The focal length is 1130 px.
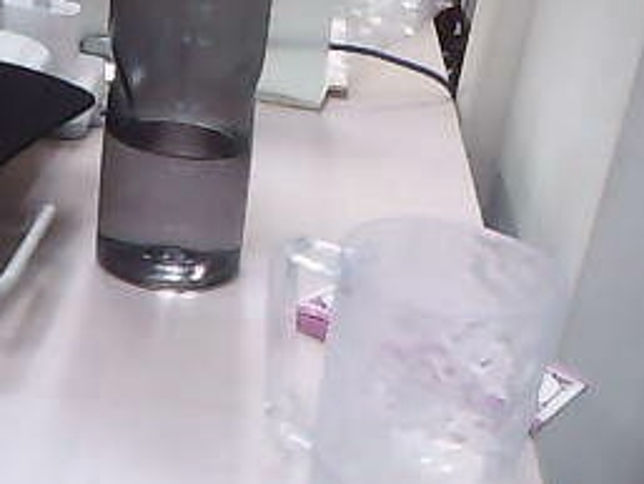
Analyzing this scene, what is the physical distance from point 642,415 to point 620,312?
0.061 m

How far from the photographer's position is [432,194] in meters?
0.726

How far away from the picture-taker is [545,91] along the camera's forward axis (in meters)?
0.732

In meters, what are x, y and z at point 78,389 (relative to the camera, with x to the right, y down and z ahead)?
(-0.099, 0.060, 0.462)

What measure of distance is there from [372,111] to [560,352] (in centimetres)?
34.3

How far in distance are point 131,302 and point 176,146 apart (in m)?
0.076

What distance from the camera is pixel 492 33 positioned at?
878 millimetres

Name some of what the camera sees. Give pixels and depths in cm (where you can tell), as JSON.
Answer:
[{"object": "clear plastic mug", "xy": [422, 384]}, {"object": "dark grey flask", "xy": [184, 68], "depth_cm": 51.5}]

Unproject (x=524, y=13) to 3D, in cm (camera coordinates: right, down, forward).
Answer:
(15.1, -16.9, 85.3)

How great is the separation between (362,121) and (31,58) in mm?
272

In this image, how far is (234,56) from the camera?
0.521m

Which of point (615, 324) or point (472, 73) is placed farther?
point (472, 73)

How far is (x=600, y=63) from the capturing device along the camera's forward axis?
592mm

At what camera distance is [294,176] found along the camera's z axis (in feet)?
2.365

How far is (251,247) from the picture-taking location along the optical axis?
2.015ft

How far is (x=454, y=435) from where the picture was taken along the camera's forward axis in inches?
14.88
